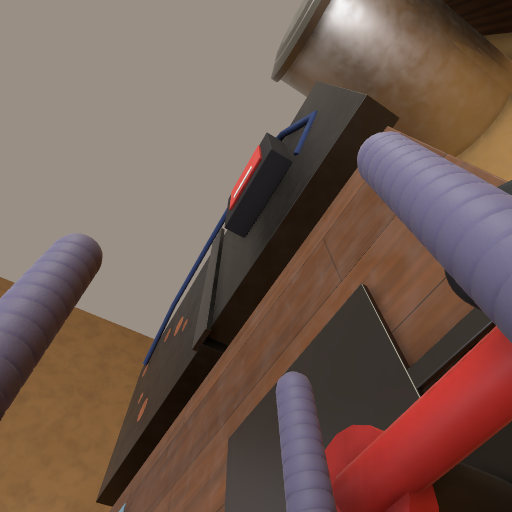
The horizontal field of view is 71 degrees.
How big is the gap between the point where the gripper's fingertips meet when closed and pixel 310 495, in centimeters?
7.9

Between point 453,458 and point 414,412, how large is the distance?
0.056 feet

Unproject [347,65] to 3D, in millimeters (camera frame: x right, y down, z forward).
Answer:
(366, -761, 1425)

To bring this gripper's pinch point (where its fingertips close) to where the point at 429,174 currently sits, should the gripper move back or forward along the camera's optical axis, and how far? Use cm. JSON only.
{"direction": "back", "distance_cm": 6.6}

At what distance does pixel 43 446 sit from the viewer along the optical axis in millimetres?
3385

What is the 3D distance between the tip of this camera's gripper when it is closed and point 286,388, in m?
0.06

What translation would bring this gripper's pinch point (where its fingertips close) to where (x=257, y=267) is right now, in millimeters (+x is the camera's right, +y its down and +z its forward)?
(5, 20, 670)

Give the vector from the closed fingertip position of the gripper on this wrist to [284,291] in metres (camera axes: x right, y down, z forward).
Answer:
(0.052, 0.055, 0.481)

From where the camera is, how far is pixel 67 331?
14.837 ft

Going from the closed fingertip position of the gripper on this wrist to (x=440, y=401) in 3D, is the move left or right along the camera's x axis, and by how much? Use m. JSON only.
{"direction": "right", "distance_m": 0.065}

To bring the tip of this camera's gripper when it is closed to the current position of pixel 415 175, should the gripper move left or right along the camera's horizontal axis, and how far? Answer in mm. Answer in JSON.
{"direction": "right", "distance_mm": 37}

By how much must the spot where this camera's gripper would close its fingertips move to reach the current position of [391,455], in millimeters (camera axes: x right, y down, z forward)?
(51, 65, -12)

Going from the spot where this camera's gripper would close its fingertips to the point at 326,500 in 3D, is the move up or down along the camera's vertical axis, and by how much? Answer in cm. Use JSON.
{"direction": "down", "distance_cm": 7.4}

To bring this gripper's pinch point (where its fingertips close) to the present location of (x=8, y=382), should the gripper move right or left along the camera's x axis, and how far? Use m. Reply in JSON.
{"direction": "left", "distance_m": 0.051}

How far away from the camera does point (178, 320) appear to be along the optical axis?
1.41 meters

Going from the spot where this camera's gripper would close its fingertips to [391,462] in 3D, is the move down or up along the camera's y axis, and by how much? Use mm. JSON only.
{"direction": "down", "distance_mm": 68}

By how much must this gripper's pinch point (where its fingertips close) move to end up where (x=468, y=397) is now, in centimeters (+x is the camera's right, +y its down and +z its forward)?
(7.0, 3.9, -2.7)

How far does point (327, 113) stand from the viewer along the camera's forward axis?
0.82 metres

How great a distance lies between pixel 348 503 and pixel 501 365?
79mm
